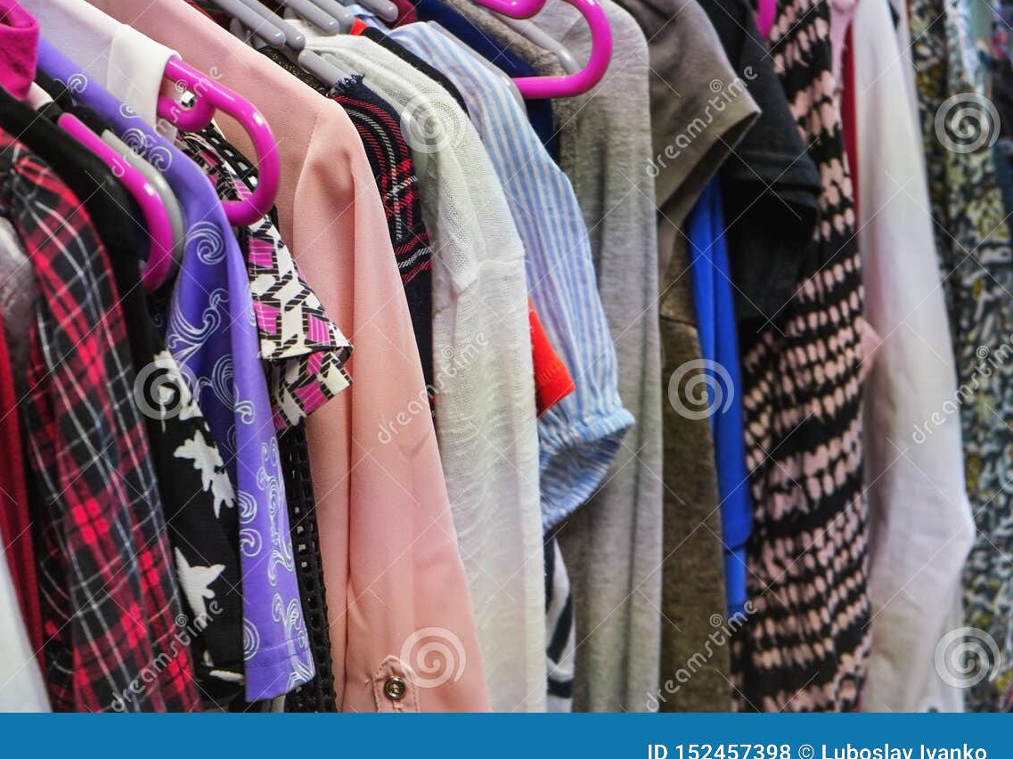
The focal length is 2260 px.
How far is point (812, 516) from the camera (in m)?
2.067
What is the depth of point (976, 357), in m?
2.165
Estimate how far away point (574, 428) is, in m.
1.841
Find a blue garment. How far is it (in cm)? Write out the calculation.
Position in the image: (221, 393)
Opposite edges: (44, 39), (300, 683)
Span in pixels = sqrt((300 - 44)**2 + (683 - 39)**2) = 693 px
True span ~ 50.5 cm
Depth = focal length * true span / span in pixels = 2260 * 50.5 / 693 = 164.7 cm
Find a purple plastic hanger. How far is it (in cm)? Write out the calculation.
Position in the image: (140, 194)
Opposite edges: (69, 113), (171, 268)
Span in pixels = sqrt((171 - 69)**2 + (268 - 113)**2) = 186 px
True span ~ 13.1 cm
Depth = focal length * true span / span in pixels = 2260 * 13.1 / 186 = 159.2 cm
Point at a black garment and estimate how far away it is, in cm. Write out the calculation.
Position in the image: (183, 481)
Opposite edges: (55, 79), (243, 699)
Span in pixels = sqrt((243 - 55)**2 + (699 - 79)**2) = 648 px
True span ~ 46.4 cm
Depth = focal length * true span / span in pixels = 2260 * 46.4 / 648 = 161.8 cm
